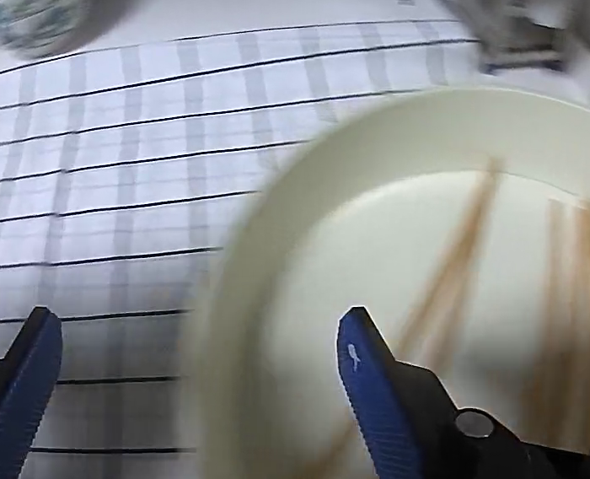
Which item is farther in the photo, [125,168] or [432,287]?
[125,168]

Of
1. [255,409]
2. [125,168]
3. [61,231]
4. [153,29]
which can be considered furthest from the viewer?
[153,29]

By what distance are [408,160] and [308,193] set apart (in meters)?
0.07

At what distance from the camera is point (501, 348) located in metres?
0.24

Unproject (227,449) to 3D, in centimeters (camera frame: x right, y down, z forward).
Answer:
(-2.6, 8.9, 20.4)

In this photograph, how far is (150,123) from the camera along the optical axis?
1.192ft

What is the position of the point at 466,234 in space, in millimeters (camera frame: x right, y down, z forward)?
(95, -2, 276)

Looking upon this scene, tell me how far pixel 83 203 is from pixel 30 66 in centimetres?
16.0

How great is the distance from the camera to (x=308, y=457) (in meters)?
0.21

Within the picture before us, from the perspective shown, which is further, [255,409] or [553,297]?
[553,297]

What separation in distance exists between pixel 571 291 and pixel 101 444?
0.26 metres

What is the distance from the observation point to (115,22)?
0.45m

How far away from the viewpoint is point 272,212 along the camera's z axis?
0.783ft

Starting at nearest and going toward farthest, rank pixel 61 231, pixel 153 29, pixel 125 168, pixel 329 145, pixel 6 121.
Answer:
1. pixel 329 145
2. pixel 61 231
3. pixel 125 168
4. pixel 6 121
5. pixel 153 29

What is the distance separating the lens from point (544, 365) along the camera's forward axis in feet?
0.77

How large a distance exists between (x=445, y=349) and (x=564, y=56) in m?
0.30

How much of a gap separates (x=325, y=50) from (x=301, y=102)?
1.85 inches

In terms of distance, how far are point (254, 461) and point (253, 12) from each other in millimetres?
390

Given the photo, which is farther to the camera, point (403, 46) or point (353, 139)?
point (403, 46)

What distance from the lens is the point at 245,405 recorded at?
226 millimetres

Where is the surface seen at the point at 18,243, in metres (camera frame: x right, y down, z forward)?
(-0.179, 0.005, 0.304)

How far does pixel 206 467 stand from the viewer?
0.16 metres

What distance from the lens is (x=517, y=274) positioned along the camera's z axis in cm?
26.2
